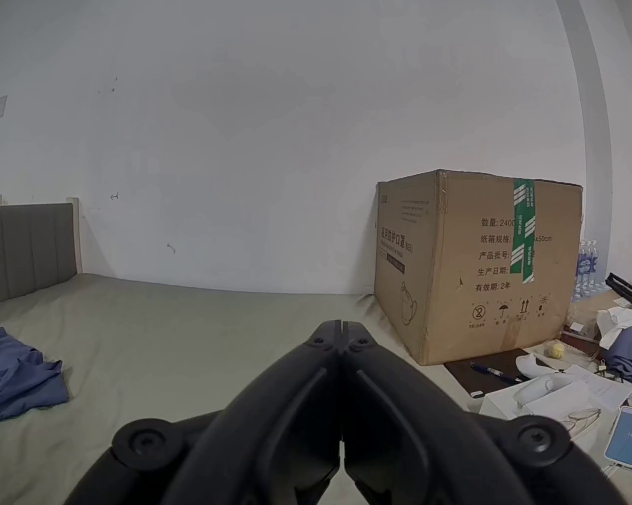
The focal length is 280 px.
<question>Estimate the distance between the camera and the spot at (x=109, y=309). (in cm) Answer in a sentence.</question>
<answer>Relative to the camera, the spot at (x=109, y=309) sits at a depth of 84.3 cm.</answer>
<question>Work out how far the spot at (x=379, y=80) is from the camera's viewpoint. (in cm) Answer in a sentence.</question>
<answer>From the lens, the spot at (x=379, y=80) is about 108.2 cm away.</answer>
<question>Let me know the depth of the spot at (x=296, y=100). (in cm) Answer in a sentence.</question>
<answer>The z-distance from the camera to the spot at (x=296, y=100) is 109.5 cm.</answer>
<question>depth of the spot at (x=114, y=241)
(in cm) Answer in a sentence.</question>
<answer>In this image, the depth of the spot at (x=114, y=241) is roughly 118.3 cm.</answer>
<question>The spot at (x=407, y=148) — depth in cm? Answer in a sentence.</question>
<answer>The estimated depth of the spot at (x=407, y=148) from the camera is 114.6 cm.</answer>
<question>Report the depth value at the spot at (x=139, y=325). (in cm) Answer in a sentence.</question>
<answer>The depth of the spot at (x=139, y=325) is 77.4 cm.</answer>
